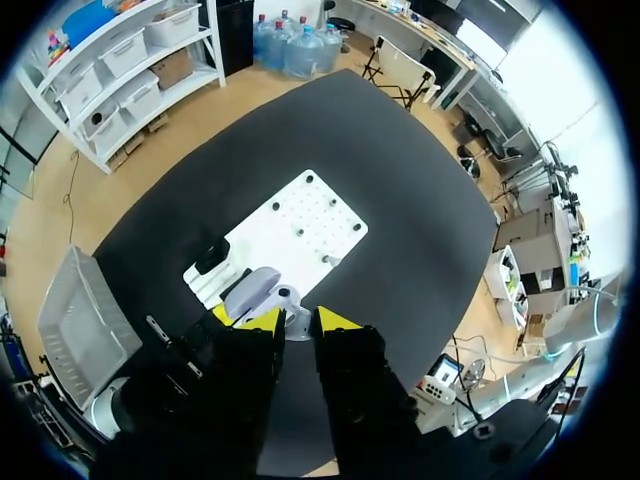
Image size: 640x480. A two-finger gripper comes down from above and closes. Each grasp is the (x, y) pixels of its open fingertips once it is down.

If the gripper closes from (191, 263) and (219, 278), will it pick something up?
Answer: Yes

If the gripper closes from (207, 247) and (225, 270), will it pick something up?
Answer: Yes

